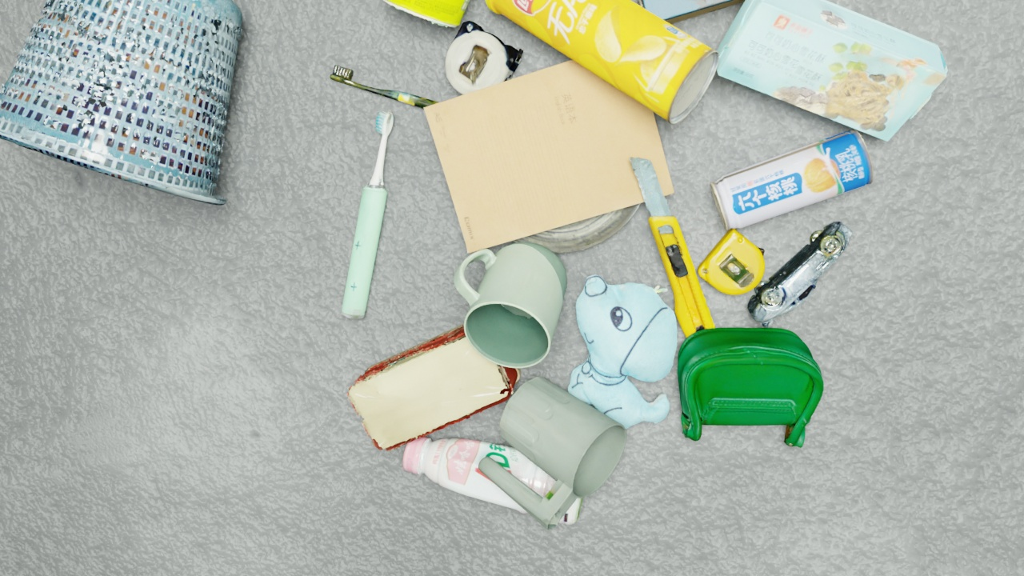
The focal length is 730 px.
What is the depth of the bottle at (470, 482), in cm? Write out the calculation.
Opposite edges: (405, 446), (582, 501)
True size ≈ 20.0 cm
Apparent size = √((582 - 405)² + (501 - 446)²) = 185 px
Distance = focal length · true size / apparent size = 730 · 20.0 / 185 = 78.9 cm
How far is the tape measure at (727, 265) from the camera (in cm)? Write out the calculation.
Opposite edges: (752, 243), (717, 290)
True size ≈ 5.8 cm
Apparent size = √((752 - 717)² + (290 - 243)²) = 59 px
Distance = focal length · true size / apparent size = 730 · 5.8 / 59 = 71.8 cm
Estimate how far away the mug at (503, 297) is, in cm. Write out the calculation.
Opposite edges: (513, 243), (513, 368)
True size ≈ 12.2 cm
Apparent size = 368 - 243 = 125 px
Distance = focal length · true size / apparent size = 730 · 12.2 / 125 = 71.2 cm
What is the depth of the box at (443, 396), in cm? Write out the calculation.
Opposite edges: (369, 436), (517, 370)
True size ≈ 17.2 cm
Apparent size = √((517 - 369)² + (436 - 370)²) = 162 px
Distance = focal length · true size / apparent size = 730 · 17.2 / 162 = 77.5 cm
